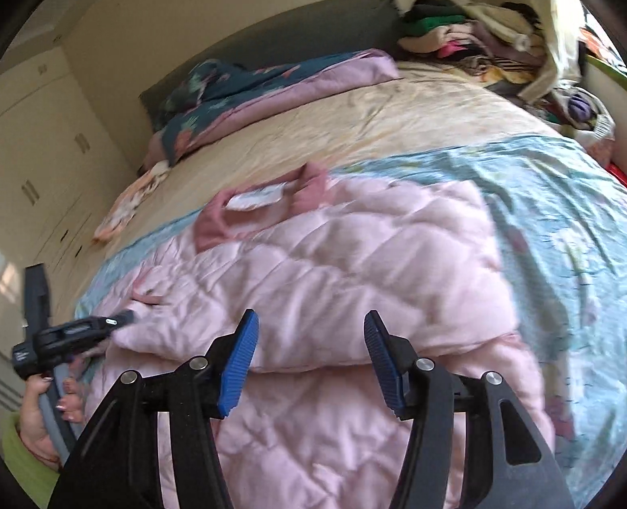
**Question:** Of the surface at (465, 374) and the surface at (128, 326), which sits deeper in the scene? Answer in JSON.
**Answer:** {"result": "surface at (128, 326)"}

**Question:** Q: distance between the pink quilted jacket at (333, 272) and the surface at (295, 451)? In inches, please. Answer in JSON.
**Answer:** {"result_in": 6}

**Question:** Does the surface at (295, 451) appear deeper in the image than the surface at (190, 113)? Answer in JSON.
**Answer:** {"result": false}

**Question:** Give me the range from the camera to the pink quilted jacket at (333, 272). In inches, please. Answer in JSON.
**Answer:** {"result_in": 8}

**Question:** Could you estimate how far the surface at (253, 296) is from the camera? In inches, please. Answer in JSON.
**Answer:** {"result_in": 9}

**Question:** How far are the surface at (128, 326) and the surface at (253, 296) from each other? In inches, please. Answer in JSON.
**Answer:** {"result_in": 7}

